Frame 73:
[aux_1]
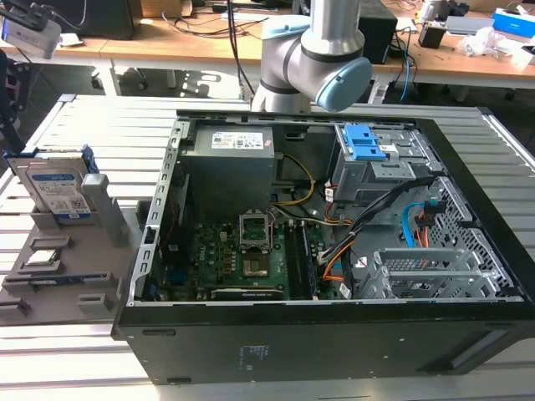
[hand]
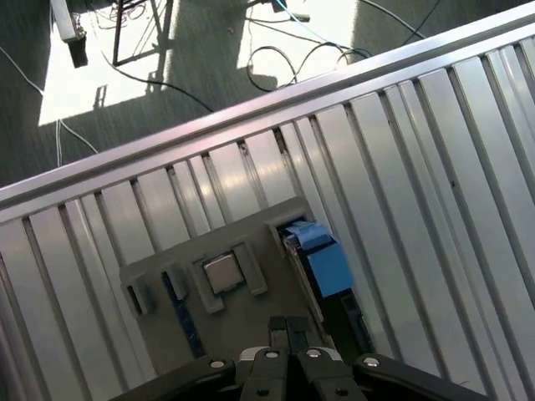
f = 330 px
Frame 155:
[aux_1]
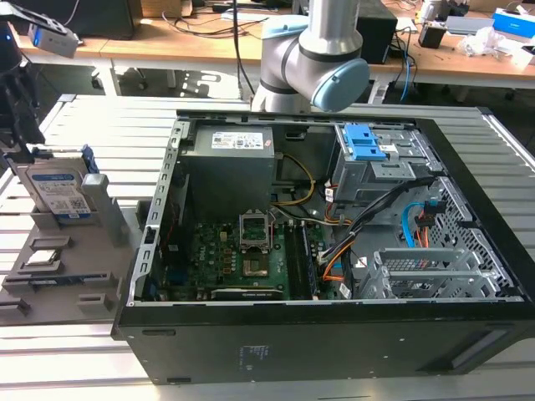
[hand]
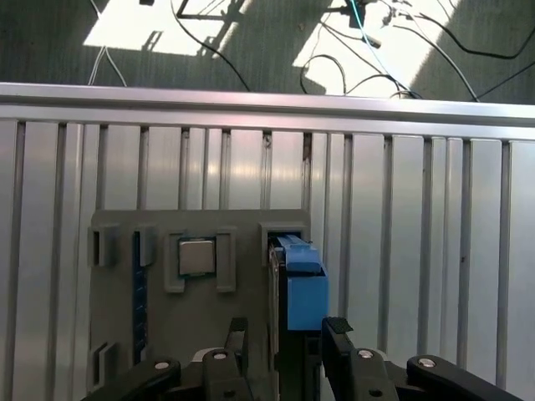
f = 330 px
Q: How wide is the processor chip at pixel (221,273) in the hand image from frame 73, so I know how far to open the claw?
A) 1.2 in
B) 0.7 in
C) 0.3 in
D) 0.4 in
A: A)
